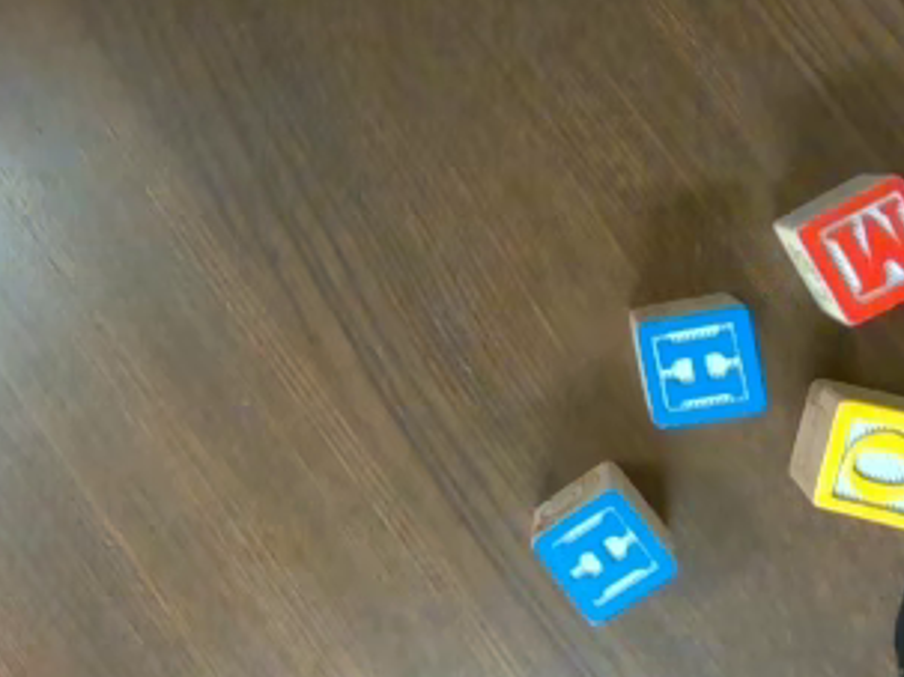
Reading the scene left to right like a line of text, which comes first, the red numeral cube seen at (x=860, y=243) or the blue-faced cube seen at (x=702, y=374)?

the blue-faced cube

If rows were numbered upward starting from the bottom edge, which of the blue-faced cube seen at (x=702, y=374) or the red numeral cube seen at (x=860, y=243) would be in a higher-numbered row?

the red numeral cube

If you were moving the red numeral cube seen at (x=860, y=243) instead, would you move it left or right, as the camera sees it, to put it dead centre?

left

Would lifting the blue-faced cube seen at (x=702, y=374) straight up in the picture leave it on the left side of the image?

no

